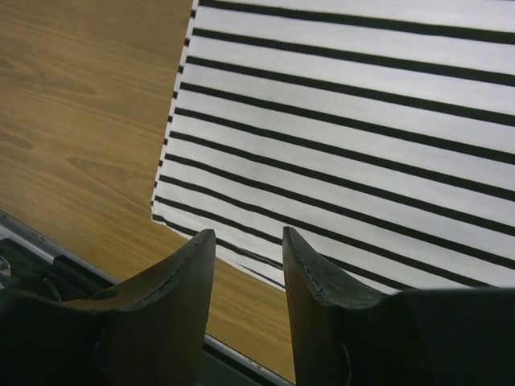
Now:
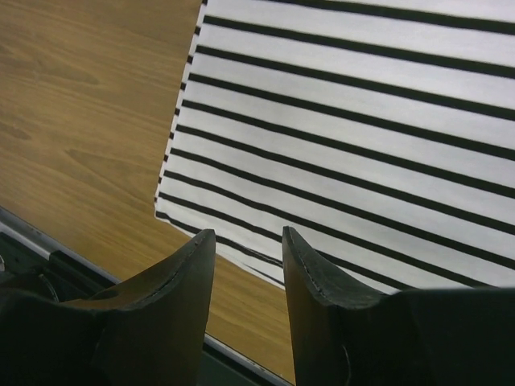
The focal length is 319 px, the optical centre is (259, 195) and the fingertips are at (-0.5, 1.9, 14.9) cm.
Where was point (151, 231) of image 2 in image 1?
[149, 233]
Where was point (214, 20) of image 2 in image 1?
[202, 32]
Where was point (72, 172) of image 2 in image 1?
[73, 179]
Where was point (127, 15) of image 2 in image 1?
[122, 29]
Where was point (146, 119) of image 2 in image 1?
[141, 126]
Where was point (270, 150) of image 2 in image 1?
[258, 154]
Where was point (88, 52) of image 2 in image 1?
[86, 65]
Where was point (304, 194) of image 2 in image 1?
[291, 194]
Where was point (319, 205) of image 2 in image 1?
[306, 205]
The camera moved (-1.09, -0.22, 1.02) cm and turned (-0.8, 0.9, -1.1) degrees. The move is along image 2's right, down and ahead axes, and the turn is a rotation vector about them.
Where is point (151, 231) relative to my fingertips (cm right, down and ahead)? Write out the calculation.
Match in image 1: (149, 233)
Lens distortion: small
With the camera's turn undone = (149, 233) rotated by (0.8, -0.9, 1.1) degrees = (143, 227)
Parallax in x = 143 − 151 = -8 px, too small to triangulate
Depth by eye ≈ 28.0 cm
Right of the camera = (x − centre x) × depth ÷ focal length = (151 − 259) × 28.0 ÷ 319 = -9.5 cm
Down from the camera = (y − centre y) × depth ÷ focal length = (231 − 195) × 28.0 ÷ 319 = 3.2 cm
From the fingertips = (right, down, depth) − fingertips = (-9.5, 3.2, 28.0) − (-0.5, 1.9, 14.9) = (-9.0, 1.3, 13.1) cm
Would closing now pinch that exact spot? no
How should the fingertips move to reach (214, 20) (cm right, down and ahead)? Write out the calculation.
Match in image 1: (202, 32)
Lens distortion: small
With the camera's turn undone = (202, 32) rotated by (0.8, -0.9, 1.1) degrees = (200, 25)
Parallax in x = 200 − 214 = -14 px
Pixels from centre = 200 − 259 = -59 px
Depth = (focal length × move right − pixels from centre × move ahead) ÷ parallax = (319 × (-1.09) − (-59) × 1.02) ÷ (-14) = (-347.71 − (-60.18)) ÷ (-14) = -287.53 ÷ (-14) = 20.5 cm
Right of the camera = (x − centre x) × depth ÷ focal length = (214 − 259) × 20.5 ÷ 319 = -2.9 cm
Down from the camera = (y − centre y) × depth ÷ focal length = (20 − 195) × 20.5 ÷ 319 = -11.2 cm
From the fingertips = (right, down, depth) − fingertips = (-2.9, -11.2, 20.5) − (-0.5, 1.9, 14.9) = (-2.4, -13.1, 5.6) cm
Would closing now pinch that exact spot? no
